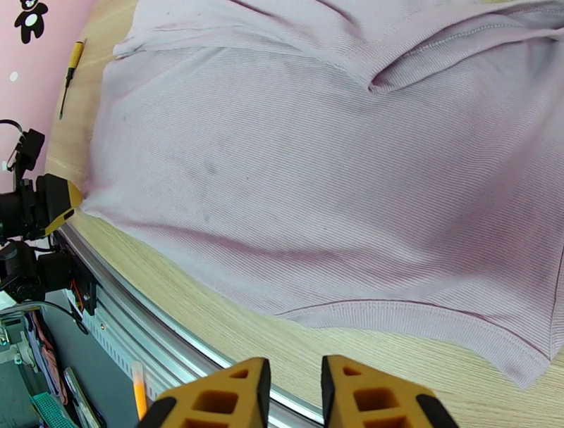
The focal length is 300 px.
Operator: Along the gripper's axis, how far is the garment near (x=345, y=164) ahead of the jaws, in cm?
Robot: 12.4 cm
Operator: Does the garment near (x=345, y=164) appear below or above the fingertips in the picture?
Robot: above
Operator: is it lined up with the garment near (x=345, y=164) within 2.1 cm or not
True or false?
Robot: false
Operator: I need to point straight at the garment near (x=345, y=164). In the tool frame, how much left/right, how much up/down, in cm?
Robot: 3.1 cm right / 3.2 cm up
